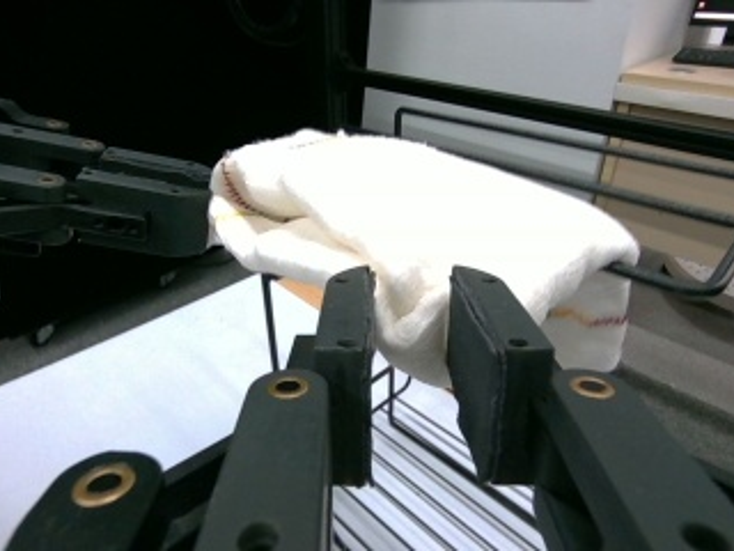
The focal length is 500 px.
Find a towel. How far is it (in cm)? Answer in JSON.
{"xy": [340, 200], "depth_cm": 16.0}
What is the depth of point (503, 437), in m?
0.076
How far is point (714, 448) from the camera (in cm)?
116.0
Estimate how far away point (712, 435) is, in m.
1.192
